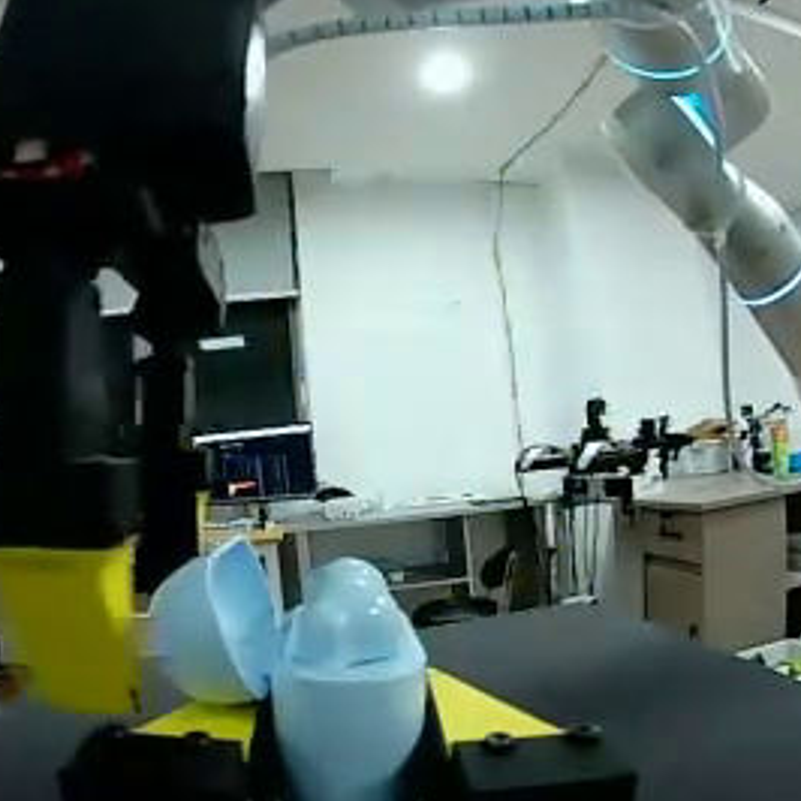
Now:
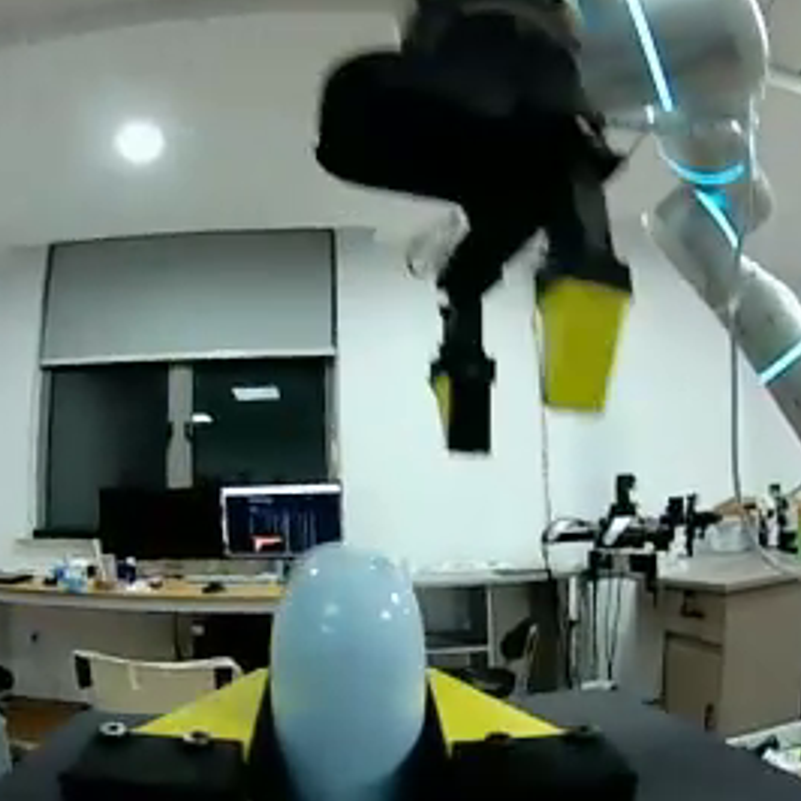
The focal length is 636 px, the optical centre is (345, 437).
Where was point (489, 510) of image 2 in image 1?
[460, 441]
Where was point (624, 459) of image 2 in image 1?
[593, 383]
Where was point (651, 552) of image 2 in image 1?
[626, 476]
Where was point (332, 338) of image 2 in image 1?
[294, 280]
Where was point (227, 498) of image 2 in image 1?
[198, 446]
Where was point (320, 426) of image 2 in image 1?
[287, 368]
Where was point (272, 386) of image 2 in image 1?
[237, 334]
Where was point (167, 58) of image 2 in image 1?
hidden
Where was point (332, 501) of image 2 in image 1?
[303, 441]
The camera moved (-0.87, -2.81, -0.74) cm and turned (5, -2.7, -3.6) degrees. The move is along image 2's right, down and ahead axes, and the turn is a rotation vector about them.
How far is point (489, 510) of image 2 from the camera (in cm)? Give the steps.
Same point in image 1: (460, 441)
Lens distortion: small
Without the rotation = (460, 441) rotated by (-5, 2.7, 3.6) degrees = (490, 505)
Shift in y = 505 - 510 = -5 px, too small to triangulate
Depth by eye: about 301.5 cm
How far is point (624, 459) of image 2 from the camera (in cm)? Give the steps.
Same point in image 1: (593, 383)
Lens distortion: too large to triangulate
Depth by eye: about 303.6 cm
